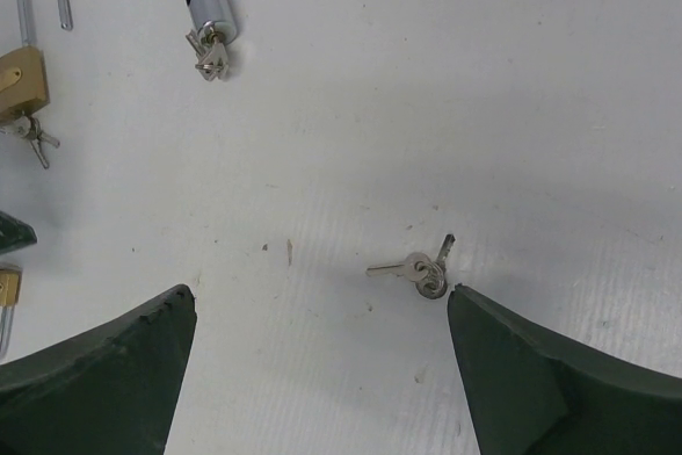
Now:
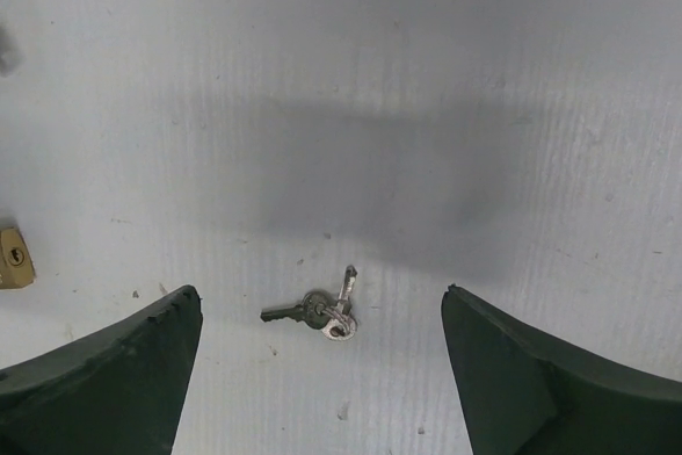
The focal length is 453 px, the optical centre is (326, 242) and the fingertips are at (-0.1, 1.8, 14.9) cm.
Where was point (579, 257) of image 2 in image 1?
[646, 237]
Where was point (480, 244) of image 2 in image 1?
[561, 221]
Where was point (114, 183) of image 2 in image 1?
[276, 157]
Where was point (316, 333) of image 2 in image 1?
[411, 291]
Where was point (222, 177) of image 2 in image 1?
[360, 155]
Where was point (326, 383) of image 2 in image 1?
[410, 343]
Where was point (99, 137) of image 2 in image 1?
[276, 123]
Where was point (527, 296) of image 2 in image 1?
[600, 269]
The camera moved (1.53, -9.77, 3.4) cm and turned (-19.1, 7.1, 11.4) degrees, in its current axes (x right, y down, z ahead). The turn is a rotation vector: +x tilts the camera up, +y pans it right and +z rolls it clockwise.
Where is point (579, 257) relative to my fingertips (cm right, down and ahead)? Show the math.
Match in image 1: (646, 237)
Lens distortion: small
Without the rotation = (646, 237) rotated by (19.1, -7.1, -11.4) degrees = (568, 27)
Disparity in y = 27 - 257 = -230 px
Pixels from centre = 27 - 242 = -215 px
Depth = (focal length × move down - pixels from centre × move ahead) / disparity = (453 × (-9.77) - (-215) × 3.4) / (-230) = (-4425.81 - (-731)) / (-230) = -3694.81 / (-230) = 16.1 cm
Right of the camera = (x - centre x) × depth / focal length = (579 - 326) × 16.1 / 453 = 9.0 cm
Down from the camera = (y - centre y) × depth / focal length = (257 - 242) × 16.1 / 453 = 0.5 cm
Offset = (right, down, depth) - fingertips = (9.0, 0.5, 16.1) - (-0.1, 1.8, 14.9) = (9.1, -1.3, 1.2) cm
Between the fingers? no
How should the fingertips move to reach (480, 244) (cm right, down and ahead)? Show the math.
Match in image 1: (561, 221)
Lens distortion: small
Without the rotation = (561, 221) rotated by (19.1, -7.1, -11.4) degrees = (487, 24)
Disparity in y = 24 - 244 = -220 px
Pixels from centre = 24 - 242 = -218 px
Depth = (focal length × move down - pixels from centre × move ahead) / disparity = (453 × (-9.77) - (-218) × 3.4) / (-220) = (-4425.81 - (-741.2)) / (-220) = -3684.61 / (-220) = 16.7 cm
Right of the camera = (x - centre x) × depth / focal length = (480 - 326) × 16.7 / 453 = 5.7 cm
Down from the camera = (y - centre y) × depth / focal length = (244 - 242) × 16.7 / 453 = 0.1 cm
Offset = (right, down, depth) - fingertips = (5.7, 0.1, 16.7) - (-0.1, 1.8, 14.9) = (5.8, -1.7, 1.8) cm
Between the fingers? no
